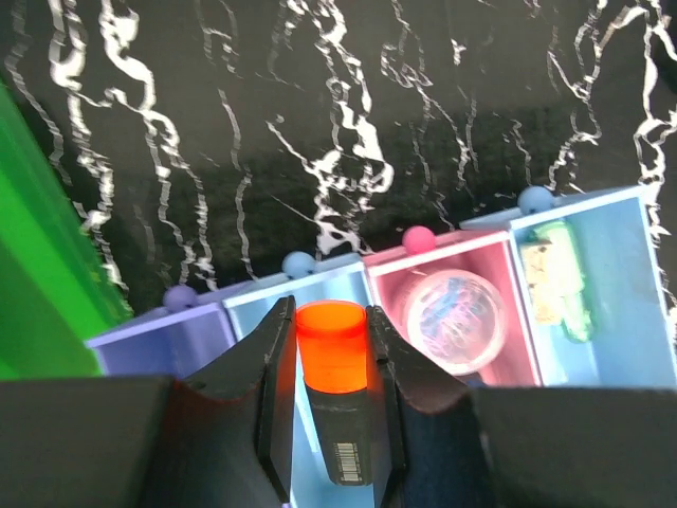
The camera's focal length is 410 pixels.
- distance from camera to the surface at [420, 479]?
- 6.0 centimetres
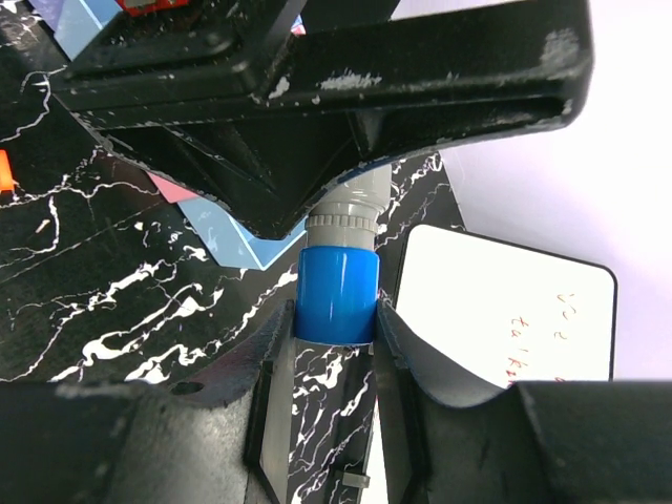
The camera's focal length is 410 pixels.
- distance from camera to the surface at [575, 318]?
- 53.1 centimetres
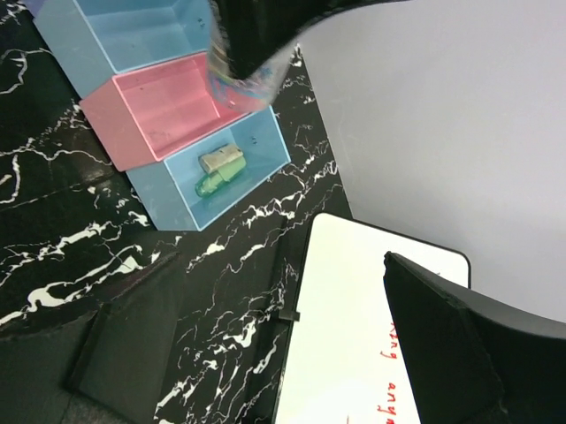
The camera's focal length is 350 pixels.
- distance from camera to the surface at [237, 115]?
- 39.6 centimetres
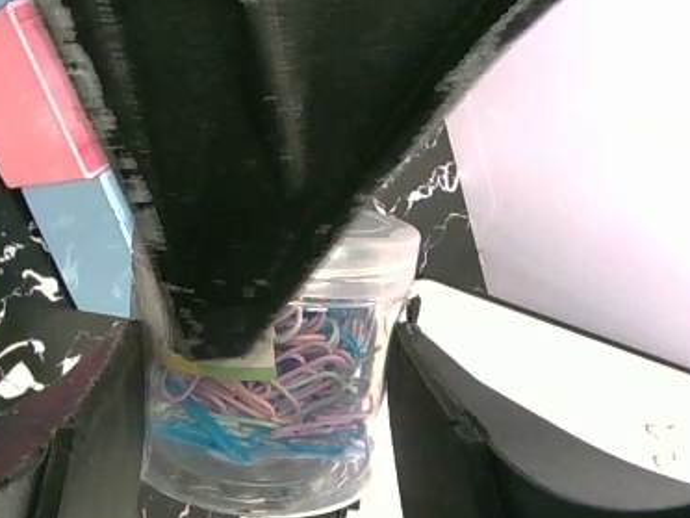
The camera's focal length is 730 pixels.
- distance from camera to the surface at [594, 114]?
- 58.5 centimetres
